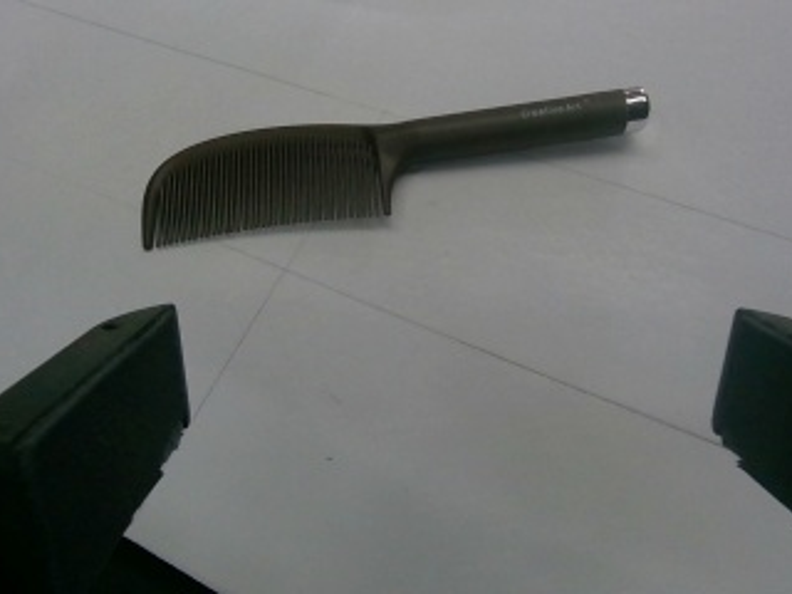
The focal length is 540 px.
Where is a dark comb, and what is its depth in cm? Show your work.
Pixel: (283, 186)
Endpoints: (145, 197), (616, 134)
Size in the image = sqrt((616 - 145)**2 + (197 - 134)**2) = 475 px
Physical size ~ 20.7 cm
Depth = focal length * physical size / size in the image = 540 * 20.7 / 475 = 23.5 cm
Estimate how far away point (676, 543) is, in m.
0.169
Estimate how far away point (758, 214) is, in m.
0.219
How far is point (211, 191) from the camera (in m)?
0.234
